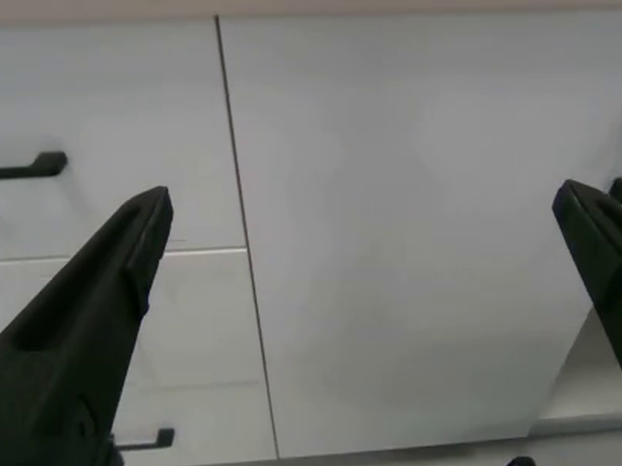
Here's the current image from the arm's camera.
Find how much deeper pixel (x=149, y=437) is than pixel (x=370, y=193) in this image. Answer in cm. Something like 24.0cm.
distance from camera to pixel (x=358, y=23) in cm? Roughly 35.2cm from the viewpoint.
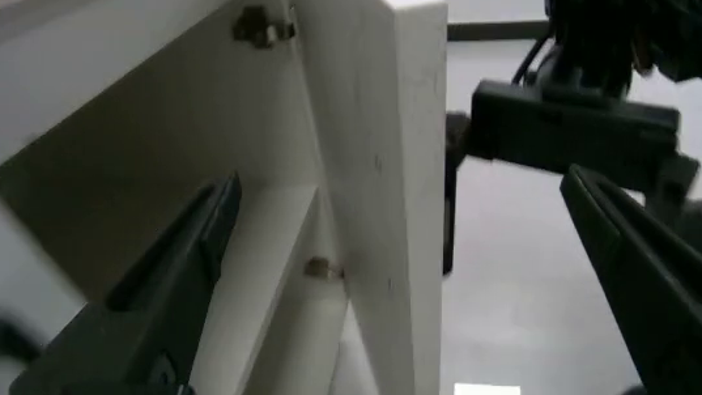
Find how much deeper pixel (x=600, y=192) is than pixel (x=639, y=302) in this image. Answer in cm. Something like 2.3cm.
distance from camera to pixel (x=677, y=339) in cm? Roughly 7.6cm from the viewpoint.
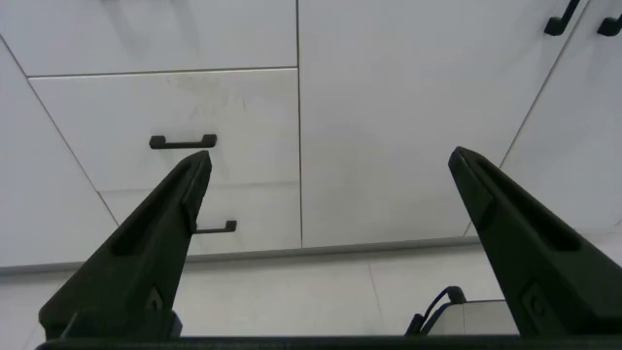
Find how much deeper pixel (x=269, y=251) is than pixel (x=130, y=144) in this image. Answer in cm. Something like 28.3cm.
distance from camera to pixel (x=249, y=245) in cm? Roughly 70.4cm from the viewpoint.
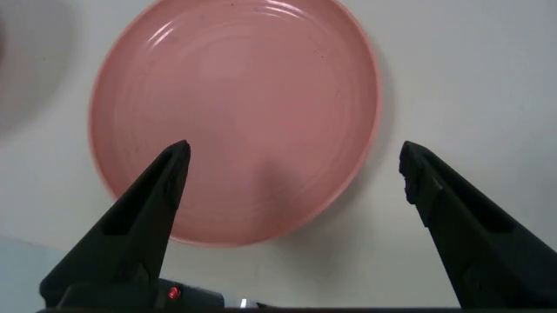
Find how much deeper pixel (x=95, y=133) is than pixel (x=379, y=255) in this image. Answer in cm. Something like 2.4cm.
distance from camera to pixel (x=299, y=54) in cm? Roughly 17.4cm from the viewpoint.
